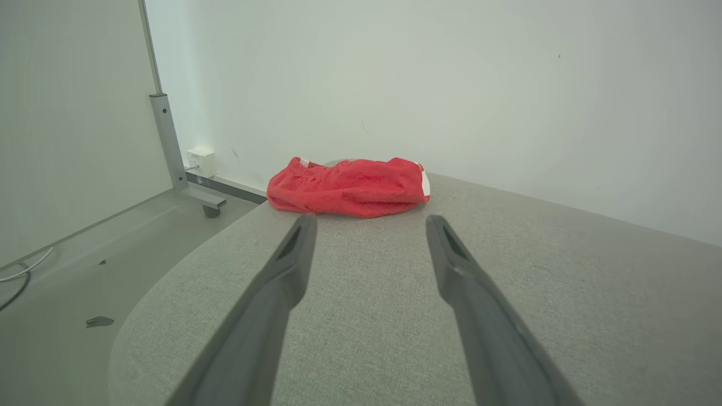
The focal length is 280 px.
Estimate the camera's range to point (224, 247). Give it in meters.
Estimated at 0.322 meters.

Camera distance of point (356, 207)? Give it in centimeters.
I'd estimate 35.2 centimeters.

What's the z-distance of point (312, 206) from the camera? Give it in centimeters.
34.8 centimeters or so.

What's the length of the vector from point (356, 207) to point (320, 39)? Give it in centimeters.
It's about 53.4 centimeters.

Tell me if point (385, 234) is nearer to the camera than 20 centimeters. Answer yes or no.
No

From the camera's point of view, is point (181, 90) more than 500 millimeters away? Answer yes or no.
Yes

